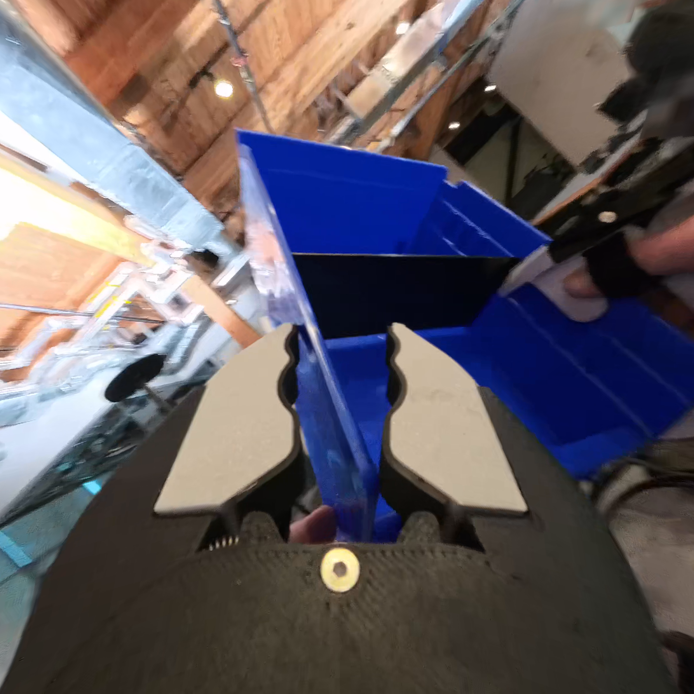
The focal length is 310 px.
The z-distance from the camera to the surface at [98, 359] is 113.1 in.
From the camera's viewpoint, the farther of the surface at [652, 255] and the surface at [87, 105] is the surface at [87, 105].
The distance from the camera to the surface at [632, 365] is 7.8 in.
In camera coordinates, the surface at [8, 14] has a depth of 40.0 in.
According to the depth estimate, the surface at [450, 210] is 12.6 in from the camera.
